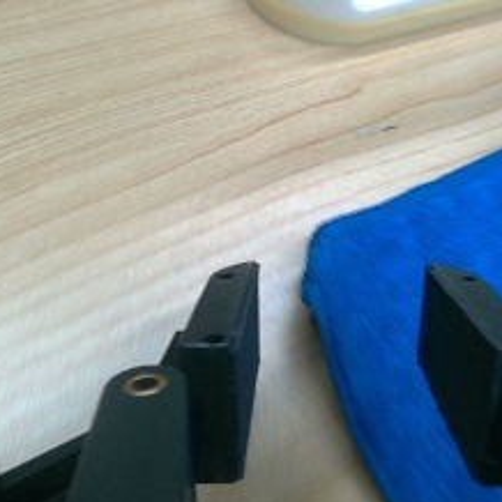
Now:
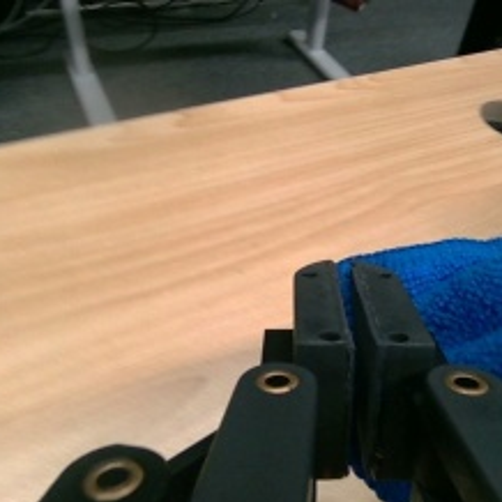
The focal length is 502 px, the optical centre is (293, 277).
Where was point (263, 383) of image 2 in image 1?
on the gripper
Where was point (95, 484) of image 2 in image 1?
on the gripper
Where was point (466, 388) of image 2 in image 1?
on the gripper
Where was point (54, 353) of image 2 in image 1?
out of view
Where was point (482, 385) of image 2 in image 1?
on the gripper
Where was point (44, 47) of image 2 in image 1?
out of view
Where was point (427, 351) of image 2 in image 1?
on the gripper
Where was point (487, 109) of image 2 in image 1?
out of view
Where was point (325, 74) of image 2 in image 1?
out of view
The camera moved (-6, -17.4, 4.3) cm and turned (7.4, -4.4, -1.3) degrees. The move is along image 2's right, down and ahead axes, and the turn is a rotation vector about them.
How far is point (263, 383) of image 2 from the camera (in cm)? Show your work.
Match in image 1: it moves with the camera, so can't triangulate
Estimated depth ≈ 7.1 cm
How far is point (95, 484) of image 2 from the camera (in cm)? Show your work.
Match in image 1: it moves with the camera, so can't triangulate
Estimated depth ≈ 5.6 cm
